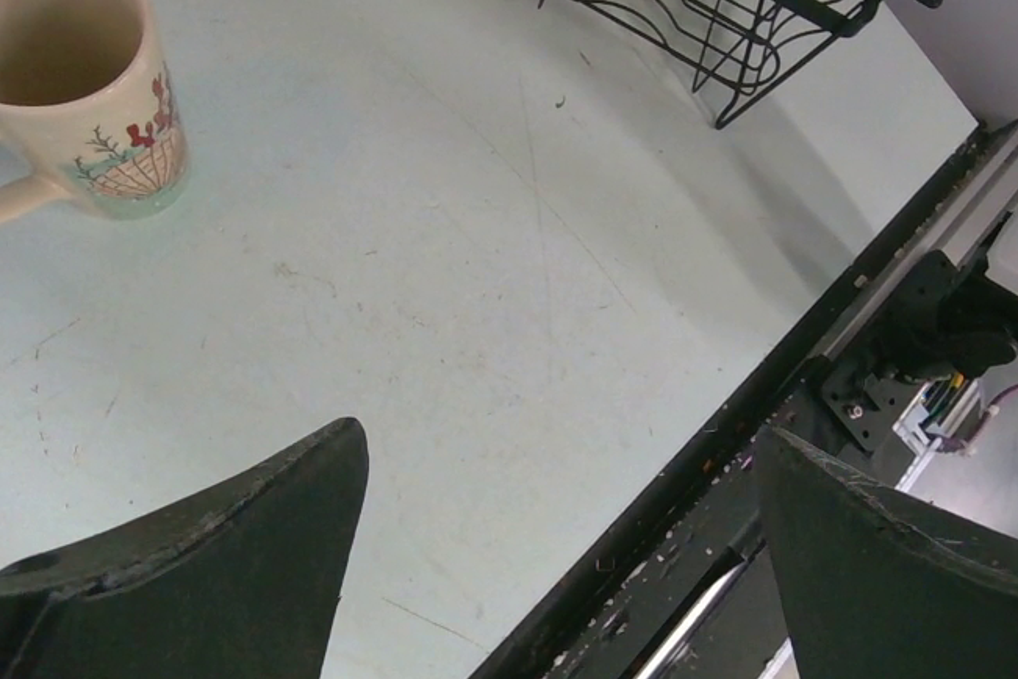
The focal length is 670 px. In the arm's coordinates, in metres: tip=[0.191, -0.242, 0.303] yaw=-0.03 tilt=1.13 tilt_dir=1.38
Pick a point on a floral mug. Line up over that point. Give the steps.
Floral mug: at (41, 53)
Where the gripper would land: (409, 489)
Offset right in the image ~ -0.198 m
Offset up in the image ~ 0.207 m
Image right, in the arm's axes = (cos(yaw), sin(yaw)) = (cos(-0.03), sin(-0.03)) = (1.000, -0.030)
Image up, in the arm's axes = (-sin(yaw), cos(yaw)) = (0.030, 1.000)
Move = offset right * image right + offset up * image up = -0.198 * (1.000, -0.030) + 0.207 * (0.030, 1.000) = (-0.192, 0.213) m
Goal = tip + move = (0.191, -0.242) + (-0.192, 0.213) = (-0.001, -0.029) m
Distance to move = sqrt((-0.192)**2 + 0.213**2) = 0.287 m
Already lined up (within 0.02 m)? 0.287 >= 0.02, so no
